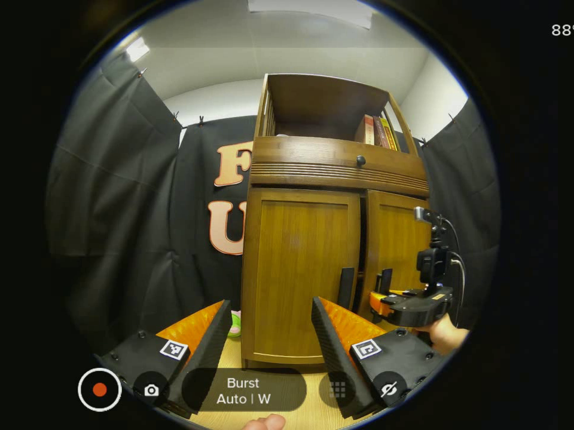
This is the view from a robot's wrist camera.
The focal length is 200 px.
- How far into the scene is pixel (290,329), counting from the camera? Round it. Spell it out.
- fourteen inches
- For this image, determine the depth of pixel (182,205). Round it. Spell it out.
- forty inches
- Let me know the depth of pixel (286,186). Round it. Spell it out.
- seventeen inches
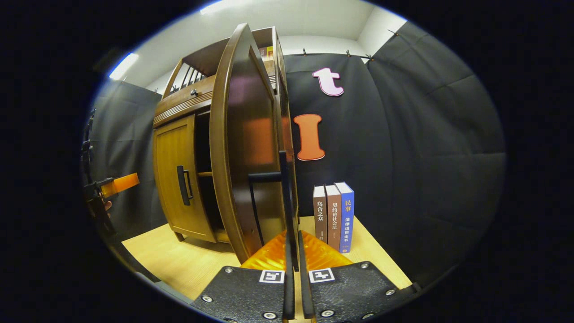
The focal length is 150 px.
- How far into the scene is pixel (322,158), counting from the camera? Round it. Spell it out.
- thirty-three inches
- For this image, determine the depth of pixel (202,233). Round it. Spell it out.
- seventeen inches
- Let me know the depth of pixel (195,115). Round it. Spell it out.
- fifteen inches
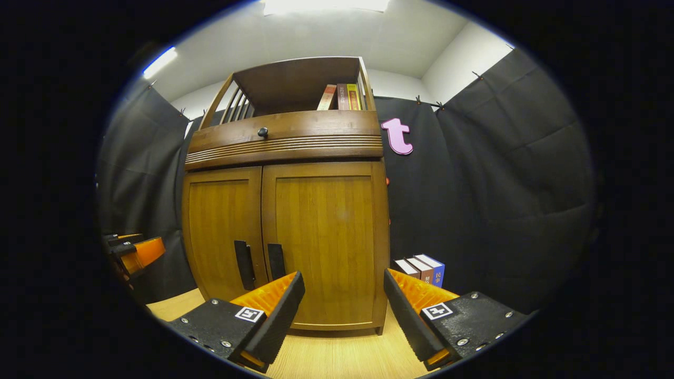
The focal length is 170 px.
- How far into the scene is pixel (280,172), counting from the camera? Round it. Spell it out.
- fifteen inches
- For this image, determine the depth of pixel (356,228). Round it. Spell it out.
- fourteen inches
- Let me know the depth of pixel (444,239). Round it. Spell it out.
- thirty-two inches
